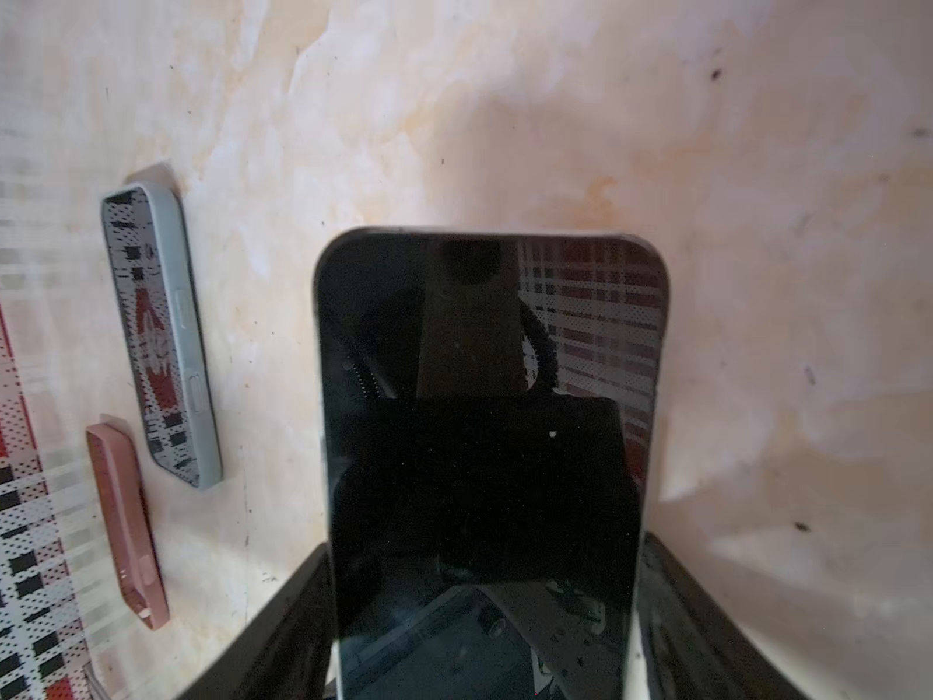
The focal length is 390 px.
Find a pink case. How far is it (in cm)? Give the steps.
Location: (108, 443)
Opposite edges: (106, 424), (149, 627)
Size in the image = √((149 − 106)² + (627 − 424)²) = 208 px
Actual size ≈ 15.3 cm
Depth = focal length × actual size ÷ size in the image = 390 × 15.3 ÷ 208 = 28.7 cm
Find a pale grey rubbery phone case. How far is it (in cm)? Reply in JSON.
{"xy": [143, 222], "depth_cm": 18.8}
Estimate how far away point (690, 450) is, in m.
0.09
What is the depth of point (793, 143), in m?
0.07
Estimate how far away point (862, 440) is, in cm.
7.1
